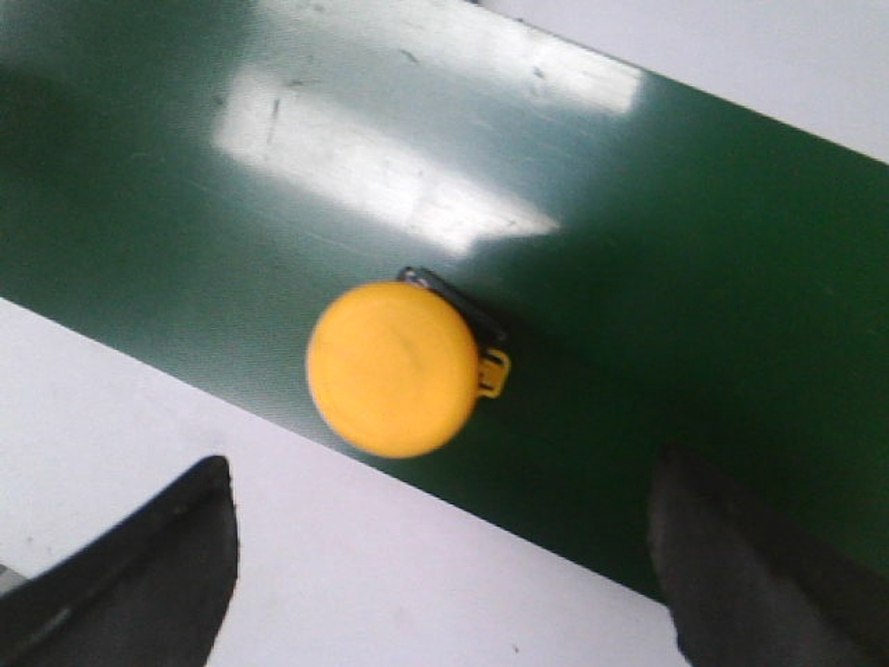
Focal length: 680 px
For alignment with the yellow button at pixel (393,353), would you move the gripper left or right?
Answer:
The answer is left.
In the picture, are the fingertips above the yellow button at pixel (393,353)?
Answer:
No.
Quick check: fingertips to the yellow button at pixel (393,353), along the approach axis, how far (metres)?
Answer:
Roughly 0.046 m ahead of the tips.
